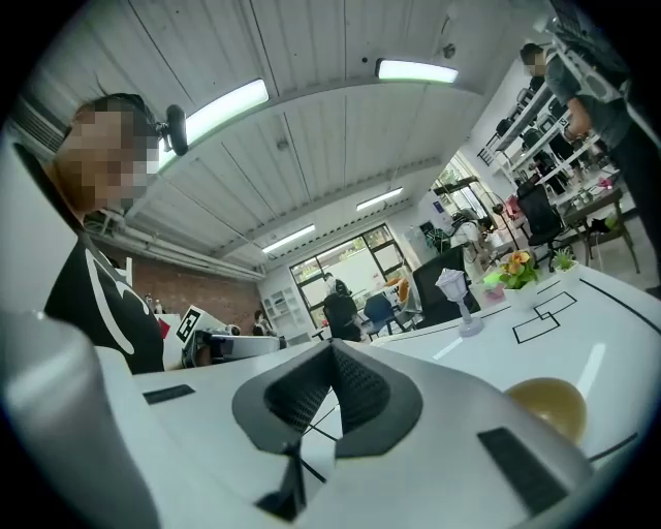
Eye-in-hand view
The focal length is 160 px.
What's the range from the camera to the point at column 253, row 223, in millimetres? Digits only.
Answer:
2721
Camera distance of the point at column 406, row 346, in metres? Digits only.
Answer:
0.464
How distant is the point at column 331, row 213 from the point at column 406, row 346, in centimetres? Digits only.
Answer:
337.5
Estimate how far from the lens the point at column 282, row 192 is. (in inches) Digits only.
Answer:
92.6
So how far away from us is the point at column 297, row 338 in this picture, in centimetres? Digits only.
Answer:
387.0
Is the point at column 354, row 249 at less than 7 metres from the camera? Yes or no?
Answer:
Yes
